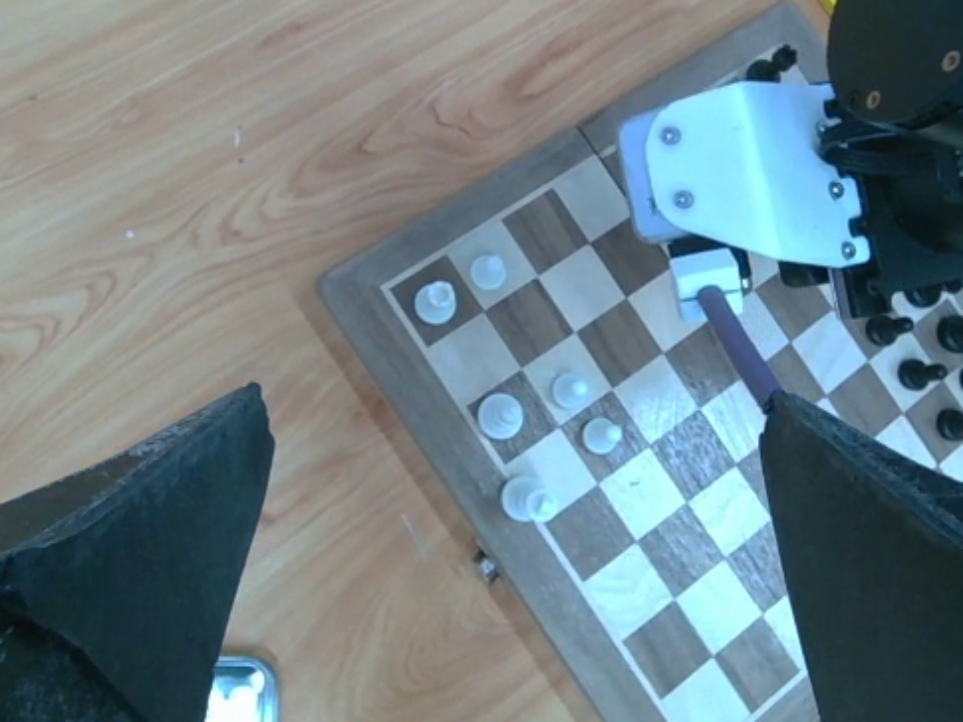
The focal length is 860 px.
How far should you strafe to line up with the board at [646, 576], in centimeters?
right by 5.5 cm
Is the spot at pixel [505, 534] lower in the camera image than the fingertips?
yes
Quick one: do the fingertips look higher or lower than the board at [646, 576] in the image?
higher
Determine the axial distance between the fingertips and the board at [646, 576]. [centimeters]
6.6 cm
